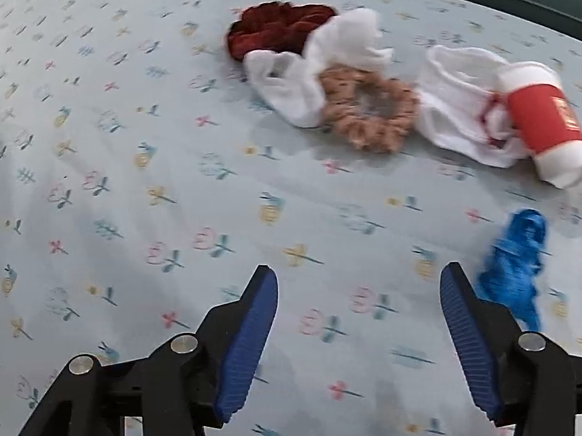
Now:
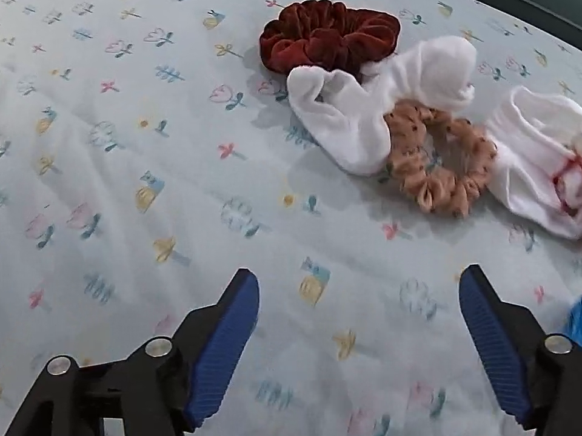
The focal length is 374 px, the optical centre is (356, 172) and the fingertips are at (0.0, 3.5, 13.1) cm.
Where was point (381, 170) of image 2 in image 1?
[323, 122]
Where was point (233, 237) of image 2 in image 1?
[208, 180]
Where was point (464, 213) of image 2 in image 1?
[393, 149]
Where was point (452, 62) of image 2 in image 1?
[357, 27]
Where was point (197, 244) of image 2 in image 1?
[181, 189]
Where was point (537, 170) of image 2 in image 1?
[462, 112]
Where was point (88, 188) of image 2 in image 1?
[98, 159]
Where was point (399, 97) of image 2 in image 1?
[325, 61]
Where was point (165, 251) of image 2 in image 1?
[156, 197]
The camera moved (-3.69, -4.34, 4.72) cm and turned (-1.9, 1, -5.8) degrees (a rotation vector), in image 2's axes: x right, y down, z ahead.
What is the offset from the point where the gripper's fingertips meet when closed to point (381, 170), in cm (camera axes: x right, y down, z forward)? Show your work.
Same point in image 1: (323, 122)
Lens distortion: small
Corrected for the turn = (323, 122) rotated by (1.9, -1, 5.8) degrees = (322, 106)
Shift in y = 106 - 170 = -64 px
Pixels from centre = 106 - 172 = -66 px
Depth = (focal length × move down - pixels from centre × move ahead) / shift = (374 × (-4.34) - (-66) × 4.72) / (-64) = (-1623.16 - (-311.52)) / (-64) = -1311.64 / (-64) = 20.5 cm
Right of the camera = (x - centre x) × depth / focal length = (381 - 356) × 20.5 / 374 = 1.4 cm
Down from the camera = (y - centre y) × depth / focal length = (170 - 172) × 20.5 / 374 = -0.1 cm
From the fingertips = (right, down, depth) - fingertips = (1.4, -0.1, 20.5) - (0.0, 3.5, 13.1) = (1.4, -3.6, 7.4) cm
Between the fingers? no
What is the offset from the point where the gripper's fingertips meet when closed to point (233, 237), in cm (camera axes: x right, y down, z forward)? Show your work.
Same point in image 1: (208, 180)
Lens distortion: small
Corrected for the turn = (208, 180) rotated by (1.9, -1, 5.8) degrees = (201, 152)
Shift in y = 152 - 237 = -85 px
Pixels from centre = 152 - 172 = -20 px
Depth = (focal length × move down - pixels from centre × move ahead) / shift = (374 × (-4.34) - (-20) × 4.72) / (-85) = (-1623.16 - (-94.4)) / (-85) = -1528.76 / (-85) = 18.0 cm
Right of the camera ≈ -6.2 cm
Down from the camera ≈ 3.2 cm
From the fingertips = (right, down, depth) - fingertips = (-6.2, 3.2, 18.0) - (0.0, 3.5, 13.1) = (-6.2, -0.3, 4.9) cm
Between the fingers? no
